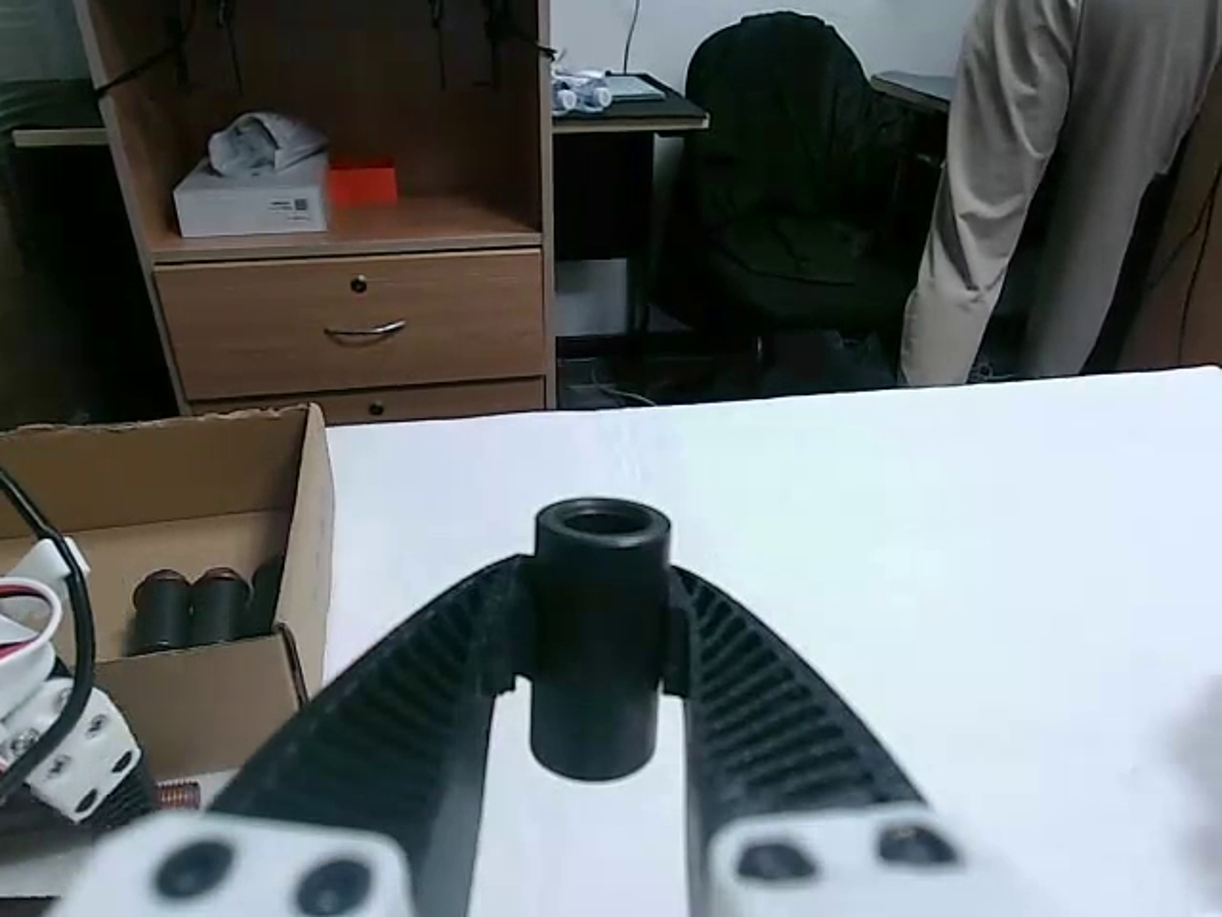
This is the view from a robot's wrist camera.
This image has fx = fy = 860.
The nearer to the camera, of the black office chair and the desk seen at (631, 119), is the desk.
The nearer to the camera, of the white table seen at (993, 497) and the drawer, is the white table.
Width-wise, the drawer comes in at 0.152 m.
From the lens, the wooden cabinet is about 1.085 m away.
